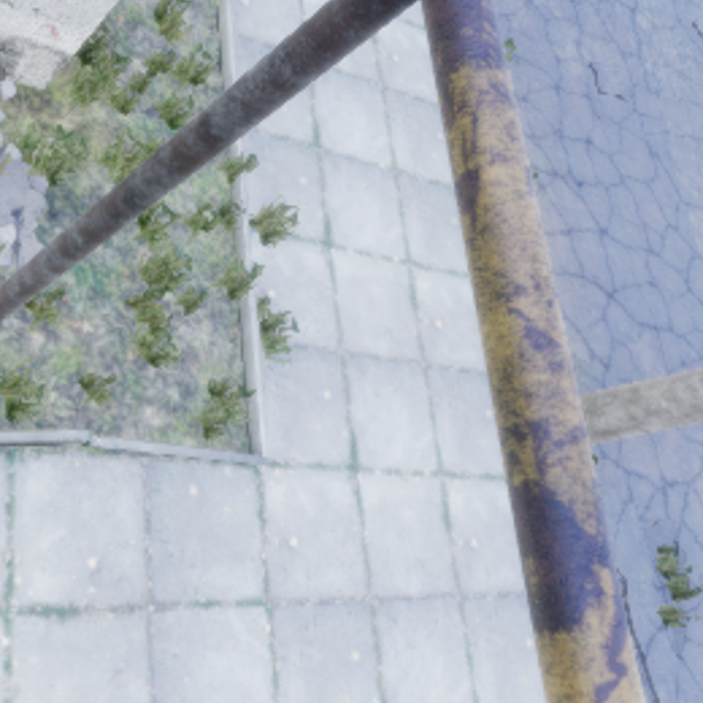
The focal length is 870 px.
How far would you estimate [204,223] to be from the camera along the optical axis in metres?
6.82

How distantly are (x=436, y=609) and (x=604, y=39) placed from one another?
8737 millimetres

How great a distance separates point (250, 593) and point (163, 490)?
3.23 feet

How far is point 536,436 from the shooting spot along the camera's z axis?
1.42 m

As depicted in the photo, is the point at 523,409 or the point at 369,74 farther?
the point at 369,74

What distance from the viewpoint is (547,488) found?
1405mm

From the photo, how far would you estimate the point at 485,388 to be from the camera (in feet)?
29.1

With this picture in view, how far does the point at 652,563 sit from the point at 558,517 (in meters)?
9.04

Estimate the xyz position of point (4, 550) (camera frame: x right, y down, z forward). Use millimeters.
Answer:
(-2174, 1245, 5189)

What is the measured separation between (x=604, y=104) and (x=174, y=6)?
23.0ft

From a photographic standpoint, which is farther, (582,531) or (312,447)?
(312,447)

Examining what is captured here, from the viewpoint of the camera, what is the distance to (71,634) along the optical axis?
5.38m

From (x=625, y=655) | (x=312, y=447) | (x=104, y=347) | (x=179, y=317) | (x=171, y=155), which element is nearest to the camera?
(x=625, y=655)

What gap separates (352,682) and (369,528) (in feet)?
3.80

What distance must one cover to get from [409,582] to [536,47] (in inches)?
285

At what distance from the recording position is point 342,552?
709 cm

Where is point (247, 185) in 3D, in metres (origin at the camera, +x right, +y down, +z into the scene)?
(-0.93, -1.46, 7.45)

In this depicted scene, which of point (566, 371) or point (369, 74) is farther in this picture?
point (369, 74)

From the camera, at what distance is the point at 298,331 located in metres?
6.76

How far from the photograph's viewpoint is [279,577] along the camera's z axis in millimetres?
6615

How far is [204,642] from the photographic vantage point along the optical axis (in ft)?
19.8

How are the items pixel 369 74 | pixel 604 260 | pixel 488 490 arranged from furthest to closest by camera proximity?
pixel 604 260 > pixel 369 74 > pixel 488 490

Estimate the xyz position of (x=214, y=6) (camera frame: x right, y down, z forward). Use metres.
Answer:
(-1.28, -3.23, 7.77)
